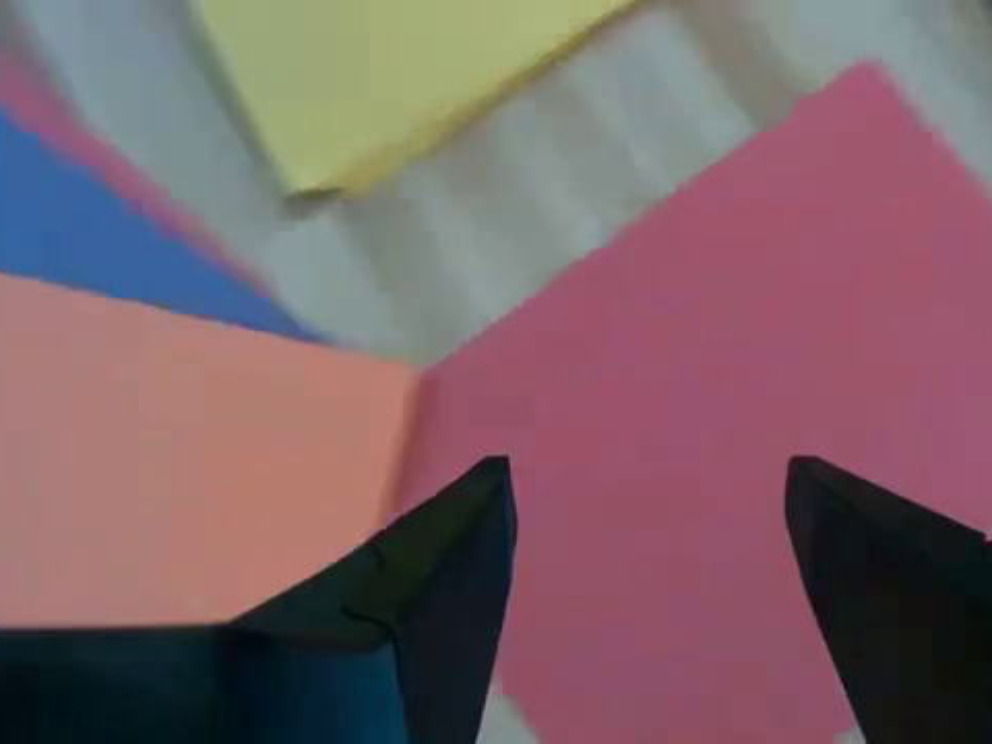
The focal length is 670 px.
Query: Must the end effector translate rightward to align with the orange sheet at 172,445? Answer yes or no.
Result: No
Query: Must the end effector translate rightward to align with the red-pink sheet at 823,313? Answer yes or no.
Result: Yes
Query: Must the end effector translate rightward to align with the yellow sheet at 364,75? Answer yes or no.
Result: No
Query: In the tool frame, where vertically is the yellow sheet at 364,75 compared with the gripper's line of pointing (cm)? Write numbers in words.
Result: Eight centimetres up
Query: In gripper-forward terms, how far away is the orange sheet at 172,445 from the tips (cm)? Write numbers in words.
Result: Eighteen centimetres
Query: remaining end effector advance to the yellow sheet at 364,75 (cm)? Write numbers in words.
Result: Twenty-six centimetres
